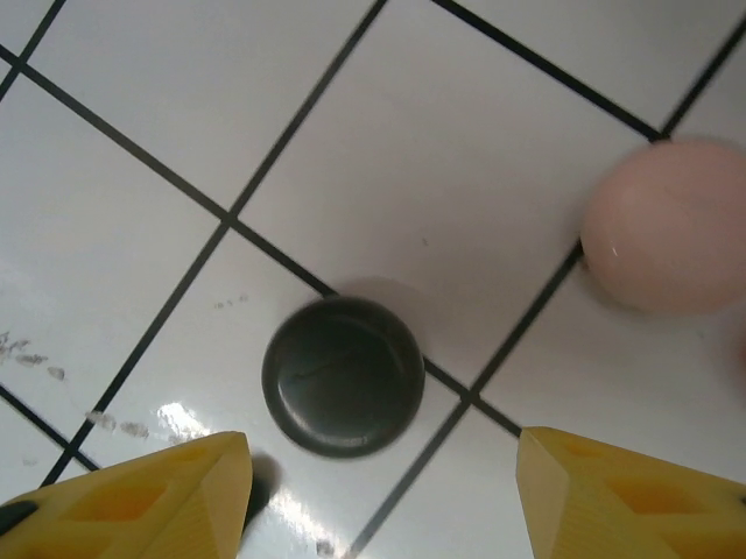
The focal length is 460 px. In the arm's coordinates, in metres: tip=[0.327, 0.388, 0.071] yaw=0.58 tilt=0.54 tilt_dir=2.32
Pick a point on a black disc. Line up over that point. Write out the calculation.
Black disc: pixel (342, 375)
Where the gripper would land: (396, 413)
Offset right in the picture ≈ -0.015 m
Offset up in the picture ≈ 0.011 m
Picture right, in the arm's axes = (cos(yaw), sin(yaw)) = (cos(0.58), sin(0.58)) = (0.836, 0.548)
Picture up, in the arm's axes = (-sin(yaw), cos(yaw)) = (-0.548, 0.836)
Move = offset right · picture right + offset up · picture up = -0.015 · (0.836, 0.548) + 0.011 · (-0.548, 0.836) = (-0.019, 0.001) m
Target = tip + move = (0.327, 0.388) + (-0.019, 0.001) = (0.308, 0.389) m
Distance to move = √((-0.019)² + 0.001²) = 0.019 m
Lined up to begin with (within 0.02 m)? 0.019 < 0.02, so yes
